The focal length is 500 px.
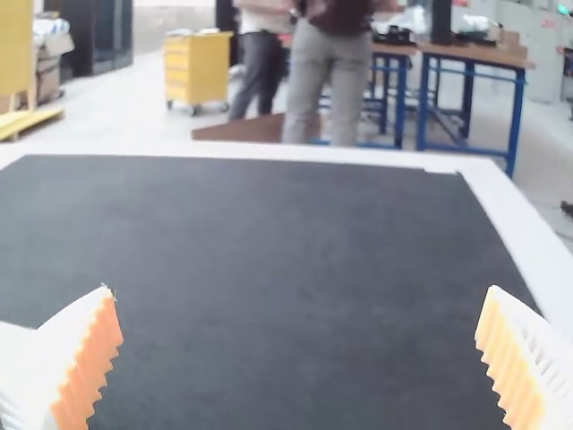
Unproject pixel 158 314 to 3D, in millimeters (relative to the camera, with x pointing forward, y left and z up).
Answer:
(487, 139, -92)

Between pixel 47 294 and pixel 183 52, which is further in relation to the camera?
pixel 183 52

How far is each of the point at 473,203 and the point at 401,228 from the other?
0.638ft

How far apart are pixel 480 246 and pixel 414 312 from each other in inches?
8.45

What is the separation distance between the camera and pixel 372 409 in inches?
14.63

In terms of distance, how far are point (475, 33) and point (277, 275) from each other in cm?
359.4

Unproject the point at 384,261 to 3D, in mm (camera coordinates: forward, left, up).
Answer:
(614, -115, -45)

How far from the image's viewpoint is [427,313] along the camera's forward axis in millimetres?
502

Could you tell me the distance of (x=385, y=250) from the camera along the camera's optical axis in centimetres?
64.3

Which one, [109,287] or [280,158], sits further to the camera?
[280,158]

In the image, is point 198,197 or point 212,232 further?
point 198,197

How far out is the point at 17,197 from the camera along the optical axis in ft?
2.586

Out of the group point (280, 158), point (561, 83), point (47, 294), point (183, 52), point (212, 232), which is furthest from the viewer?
point (561, 83)

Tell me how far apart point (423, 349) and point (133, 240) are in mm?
408

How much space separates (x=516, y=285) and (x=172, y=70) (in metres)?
5.728

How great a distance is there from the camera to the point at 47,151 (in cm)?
108.0

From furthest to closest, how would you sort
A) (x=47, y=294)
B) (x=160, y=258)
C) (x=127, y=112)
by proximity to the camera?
1. (x=127, y=112)
2. (x=160, y=258)
3. (x=47, y=294)

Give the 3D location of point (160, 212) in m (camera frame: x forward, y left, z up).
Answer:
(0.739, 0.204, 0.020)

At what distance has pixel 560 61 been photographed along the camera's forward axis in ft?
22.867

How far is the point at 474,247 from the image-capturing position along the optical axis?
25.76 inches

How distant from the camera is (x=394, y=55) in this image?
3140 mm

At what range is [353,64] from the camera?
102.18 inches

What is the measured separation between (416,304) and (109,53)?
9040 mm
